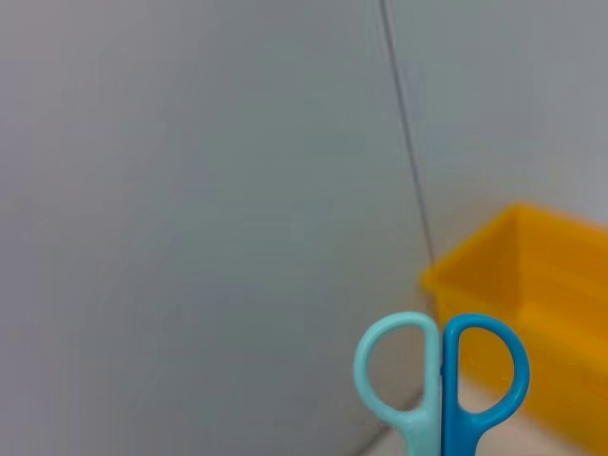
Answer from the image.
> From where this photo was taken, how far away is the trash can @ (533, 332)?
17.5 inches.
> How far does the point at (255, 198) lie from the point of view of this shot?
15.8 inches.
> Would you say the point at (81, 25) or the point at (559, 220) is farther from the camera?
The point at (559, 220).
